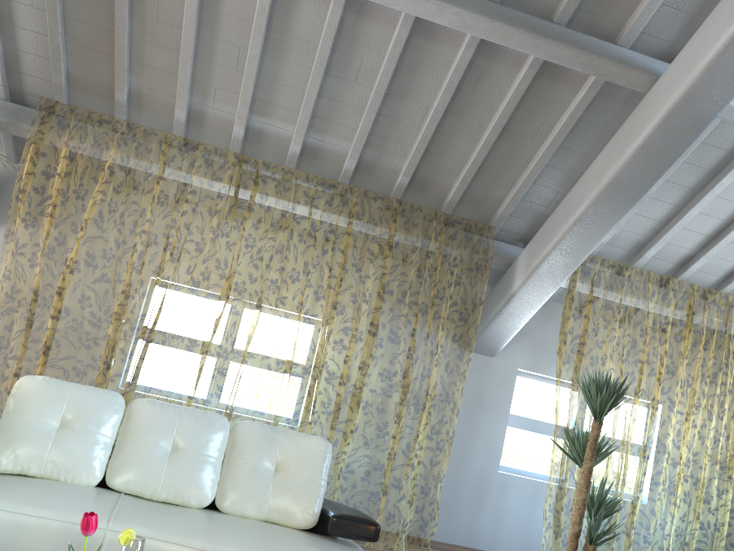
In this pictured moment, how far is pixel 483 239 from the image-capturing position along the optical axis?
11.6m

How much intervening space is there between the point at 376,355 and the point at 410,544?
279cm

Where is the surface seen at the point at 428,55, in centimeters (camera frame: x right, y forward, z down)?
(40, 464, -142)

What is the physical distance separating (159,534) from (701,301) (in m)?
11.4

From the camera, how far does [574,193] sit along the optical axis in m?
4.98

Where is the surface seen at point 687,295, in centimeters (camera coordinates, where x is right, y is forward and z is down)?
(546, 1216, 34)

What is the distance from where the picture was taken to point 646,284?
12037 mm

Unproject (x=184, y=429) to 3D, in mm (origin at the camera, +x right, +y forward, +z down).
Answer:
(-823, 3284, 697)

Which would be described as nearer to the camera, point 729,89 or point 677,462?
point 729,89

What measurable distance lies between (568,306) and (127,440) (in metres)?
14.5

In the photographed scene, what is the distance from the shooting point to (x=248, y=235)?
37.5 ft

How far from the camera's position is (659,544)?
1137cm

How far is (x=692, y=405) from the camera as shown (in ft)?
54.5

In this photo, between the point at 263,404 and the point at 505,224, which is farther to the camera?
the point at 263,404

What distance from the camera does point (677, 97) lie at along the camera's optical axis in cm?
400

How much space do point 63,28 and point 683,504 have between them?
11074 millimetres

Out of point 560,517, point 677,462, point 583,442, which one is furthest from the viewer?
point 560,517

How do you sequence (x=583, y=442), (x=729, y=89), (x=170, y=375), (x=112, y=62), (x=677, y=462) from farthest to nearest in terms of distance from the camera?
(x=677, y=462), (x=170, y=375), (x=112, y=62), (x=583, y=442), (x=729, y=89)

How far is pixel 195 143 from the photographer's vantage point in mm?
11471

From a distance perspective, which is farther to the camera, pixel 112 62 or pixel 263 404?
pixel 263 404

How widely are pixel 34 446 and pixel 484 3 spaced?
3.27 m

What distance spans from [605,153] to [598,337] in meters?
7.91

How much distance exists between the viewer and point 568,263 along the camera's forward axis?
17.3 feet
